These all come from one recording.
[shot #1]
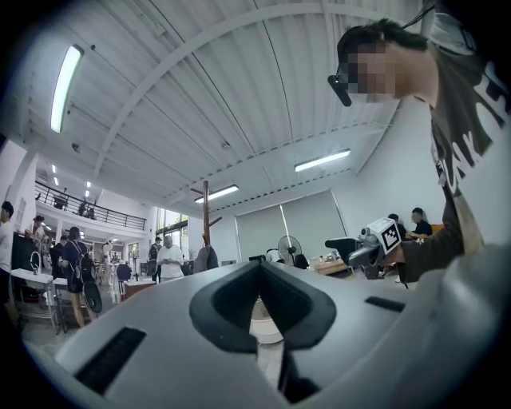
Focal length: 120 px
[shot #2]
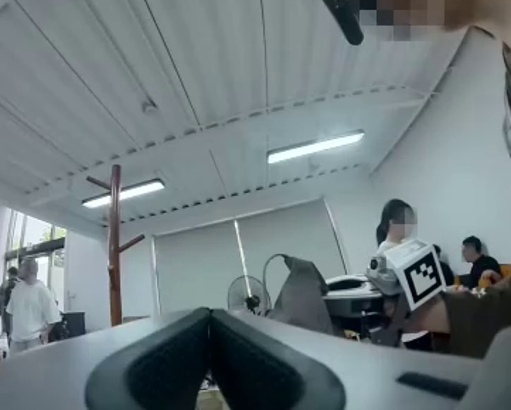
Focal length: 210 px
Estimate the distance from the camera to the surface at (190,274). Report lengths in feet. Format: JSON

{"estimate_ft": 12.0}

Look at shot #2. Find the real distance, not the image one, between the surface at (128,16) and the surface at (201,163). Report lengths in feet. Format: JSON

{"estimate_ft": 6.4}

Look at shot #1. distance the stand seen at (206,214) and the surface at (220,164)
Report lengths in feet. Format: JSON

{"estimate_ft": 6.0}

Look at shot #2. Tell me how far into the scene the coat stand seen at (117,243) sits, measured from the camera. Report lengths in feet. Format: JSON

{"estimate_ft": 1.8}

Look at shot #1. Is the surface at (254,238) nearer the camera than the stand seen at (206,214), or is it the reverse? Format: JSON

{"estimate": "stand seen at (206,214)"}

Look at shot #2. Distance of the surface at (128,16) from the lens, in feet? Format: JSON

{"estimate_ft": 3.1}

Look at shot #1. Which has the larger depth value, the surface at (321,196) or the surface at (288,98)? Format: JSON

{"estimate": "surface at (321,196)"}

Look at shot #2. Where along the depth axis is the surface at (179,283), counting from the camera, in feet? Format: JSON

{"estimate_ft": 11.8}

